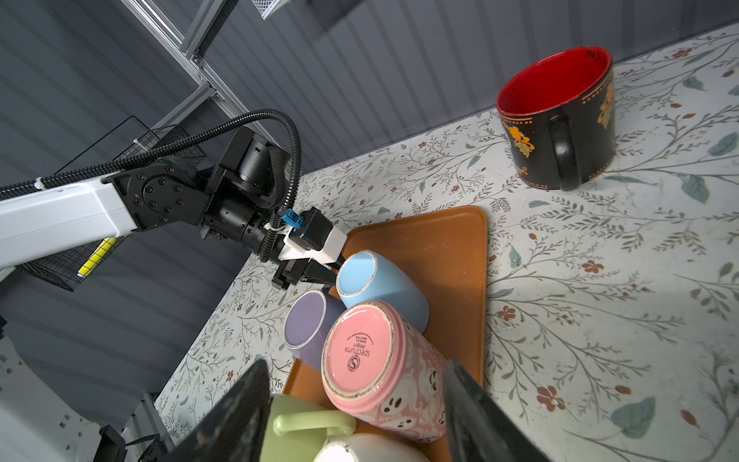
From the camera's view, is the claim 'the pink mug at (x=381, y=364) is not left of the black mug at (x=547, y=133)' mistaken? yes
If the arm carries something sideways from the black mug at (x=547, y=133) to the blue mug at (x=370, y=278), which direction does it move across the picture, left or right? left
